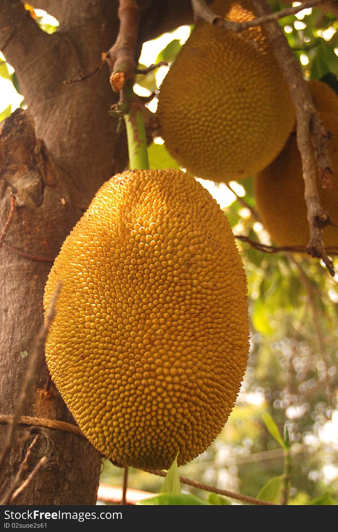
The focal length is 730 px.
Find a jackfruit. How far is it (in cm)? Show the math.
Location: (150, 319)
Edge pixels: (148, 465), (152, 172)
Apparent span = sqrt((152 - 148)^2 + (465 - 172)^2) = 293 px
Real span: about 36.4 cm
Distance = focal length * real span / apparent span = 730 * 36.4 / 293 = 90.7 cm
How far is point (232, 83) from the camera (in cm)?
115.1
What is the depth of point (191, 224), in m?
0.956
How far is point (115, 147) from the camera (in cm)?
121.9
